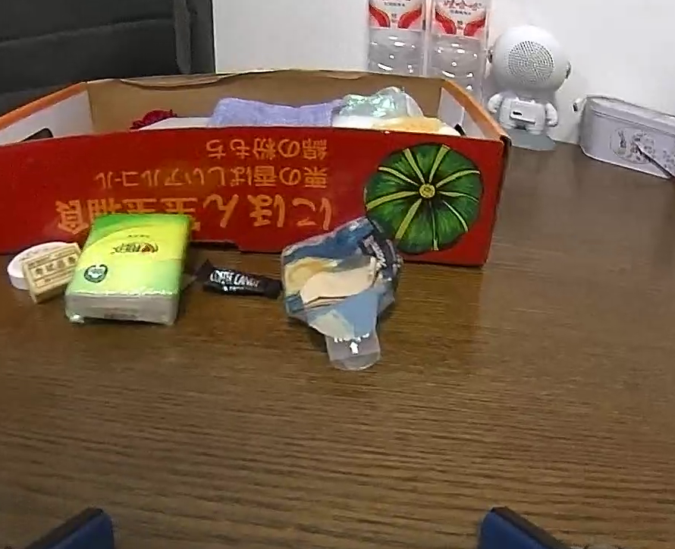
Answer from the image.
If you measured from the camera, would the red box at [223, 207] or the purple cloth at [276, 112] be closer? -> The red box.
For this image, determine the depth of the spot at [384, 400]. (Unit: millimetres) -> 201 mm.
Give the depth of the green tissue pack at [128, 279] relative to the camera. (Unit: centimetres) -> 22.9 cm.
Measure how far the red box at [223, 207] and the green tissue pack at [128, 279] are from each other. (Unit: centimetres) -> 7.4 cm.
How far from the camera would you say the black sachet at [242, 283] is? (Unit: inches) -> 10.3 in.
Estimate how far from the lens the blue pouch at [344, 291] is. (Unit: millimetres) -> 228 mm.
